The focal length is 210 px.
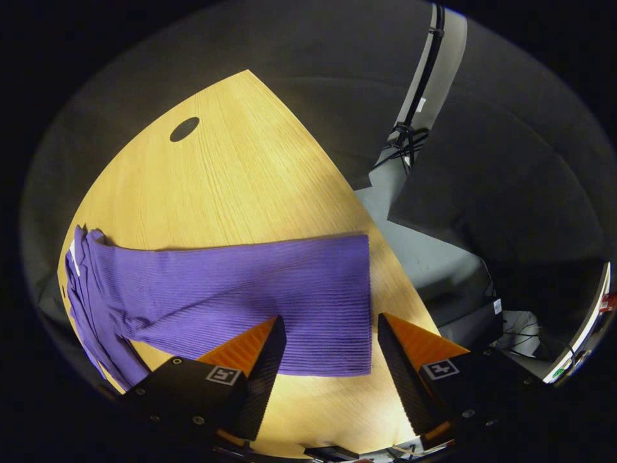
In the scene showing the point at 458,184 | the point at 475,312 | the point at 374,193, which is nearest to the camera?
the point at 475,312

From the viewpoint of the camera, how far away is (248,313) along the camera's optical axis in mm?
152

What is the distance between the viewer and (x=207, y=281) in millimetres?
168

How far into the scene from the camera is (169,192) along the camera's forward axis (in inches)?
8.31

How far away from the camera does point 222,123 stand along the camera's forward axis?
228 millimetres

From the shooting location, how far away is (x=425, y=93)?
0.38 meters

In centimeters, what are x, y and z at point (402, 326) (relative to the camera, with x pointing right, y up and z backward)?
(5.9, -6.8, -10.8)

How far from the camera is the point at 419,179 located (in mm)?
620

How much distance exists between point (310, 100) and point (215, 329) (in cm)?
52.5

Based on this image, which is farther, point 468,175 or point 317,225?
point 468,175

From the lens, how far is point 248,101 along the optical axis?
0.767 feet

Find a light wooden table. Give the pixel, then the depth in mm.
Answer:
(245, 186), 192 mm

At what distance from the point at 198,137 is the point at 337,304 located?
0.932 feet

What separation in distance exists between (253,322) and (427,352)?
0.13m

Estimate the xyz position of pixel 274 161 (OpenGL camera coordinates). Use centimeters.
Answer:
(-3.4, 8.0, -19.4)

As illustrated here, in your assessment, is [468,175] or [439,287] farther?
[439,287]

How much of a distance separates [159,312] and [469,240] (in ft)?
3.41

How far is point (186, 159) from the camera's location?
0.22 metres
